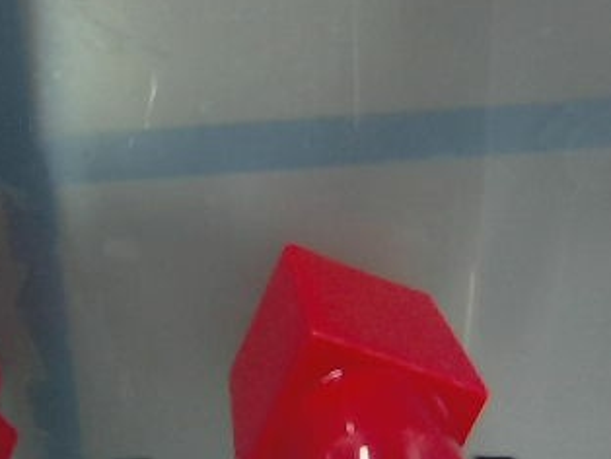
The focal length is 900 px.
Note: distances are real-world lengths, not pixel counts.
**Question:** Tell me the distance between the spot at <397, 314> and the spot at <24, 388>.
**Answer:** Straight line: 3 inches.

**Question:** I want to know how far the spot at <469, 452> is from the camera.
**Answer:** Maybe 8 inches.

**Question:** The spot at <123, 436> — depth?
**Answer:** Approximately 7 inches.

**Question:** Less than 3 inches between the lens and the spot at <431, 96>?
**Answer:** No

